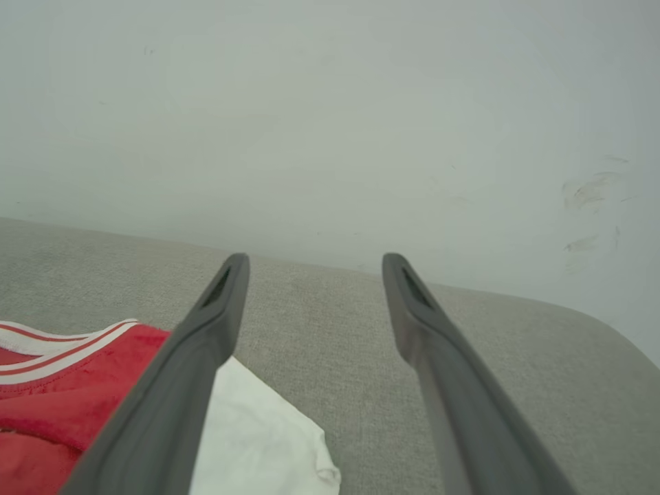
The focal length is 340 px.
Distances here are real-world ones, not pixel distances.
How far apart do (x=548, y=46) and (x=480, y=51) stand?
0.091 m

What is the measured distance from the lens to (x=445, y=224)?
0.594 meters

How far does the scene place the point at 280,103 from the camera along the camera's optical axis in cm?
54.3

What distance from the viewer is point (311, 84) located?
52.6cm

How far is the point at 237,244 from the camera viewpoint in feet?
2.160

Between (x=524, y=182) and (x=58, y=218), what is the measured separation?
0.920 metres

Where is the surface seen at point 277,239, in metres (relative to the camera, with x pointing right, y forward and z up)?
(-0.102, 0.646, 0.016)

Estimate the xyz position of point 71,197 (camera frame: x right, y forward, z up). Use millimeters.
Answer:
(-545, 670, 106)

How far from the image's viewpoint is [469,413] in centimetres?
6.2

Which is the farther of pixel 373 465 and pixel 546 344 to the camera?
pixel 546 344

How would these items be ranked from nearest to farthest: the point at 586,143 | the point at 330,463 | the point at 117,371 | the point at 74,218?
1. the point at 330,463
2. the point at 117,371
3. the point at 586,143
4. the point at 74,218

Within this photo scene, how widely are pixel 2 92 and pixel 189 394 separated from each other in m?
0.872

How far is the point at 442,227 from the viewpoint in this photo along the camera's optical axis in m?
0.596

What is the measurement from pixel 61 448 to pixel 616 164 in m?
0.726

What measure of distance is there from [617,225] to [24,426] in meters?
0.763

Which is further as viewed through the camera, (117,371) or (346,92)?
(346,92)

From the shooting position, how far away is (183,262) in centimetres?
40.6

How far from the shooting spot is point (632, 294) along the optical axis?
60.5 cm

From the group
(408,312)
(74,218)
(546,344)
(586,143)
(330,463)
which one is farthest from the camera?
(74,218)

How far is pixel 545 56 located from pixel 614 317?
0.478 metres

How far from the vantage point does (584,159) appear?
525 millimetres

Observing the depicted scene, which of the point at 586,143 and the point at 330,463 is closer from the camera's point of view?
the point at 330,463

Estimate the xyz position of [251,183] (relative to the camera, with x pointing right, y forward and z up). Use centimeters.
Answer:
(-14.4, 60.6, 11.8)
